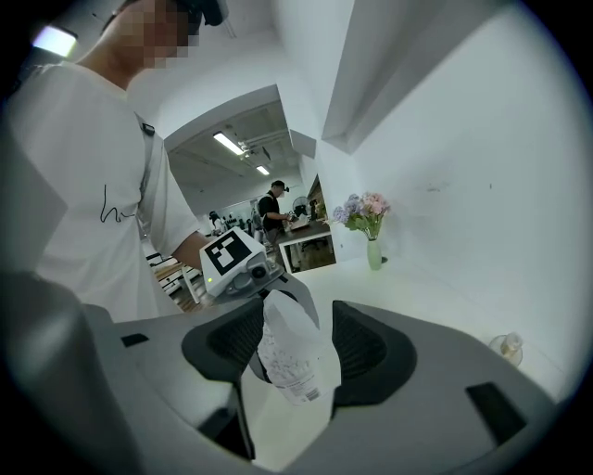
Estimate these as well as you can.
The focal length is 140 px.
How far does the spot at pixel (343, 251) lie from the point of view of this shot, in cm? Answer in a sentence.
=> The spot at pixel (343, 251) lies at roughly 97.2cm from the camera.
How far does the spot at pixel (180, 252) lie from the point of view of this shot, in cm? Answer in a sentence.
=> The spot at pixel (180, 252) lies at roughly 25.4cm from the camera.
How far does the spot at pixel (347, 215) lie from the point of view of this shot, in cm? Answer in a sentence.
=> The spot at pixel (347, 215) lies at roughly 46.3cm from the camera.
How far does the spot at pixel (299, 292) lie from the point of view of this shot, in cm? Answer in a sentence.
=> The spot at pixel (299, 292) lies at roughly 16.9cm from the camera.
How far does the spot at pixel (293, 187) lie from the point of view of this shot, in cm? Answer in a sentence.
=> The spot at pixel (293, 187) lies at roughly 523.5cm from the camera.
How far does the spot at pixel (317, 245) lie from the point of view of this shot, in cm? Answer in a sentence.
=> The spot at pixel (317, 245) lies at roughly 397.0cm from the camera.
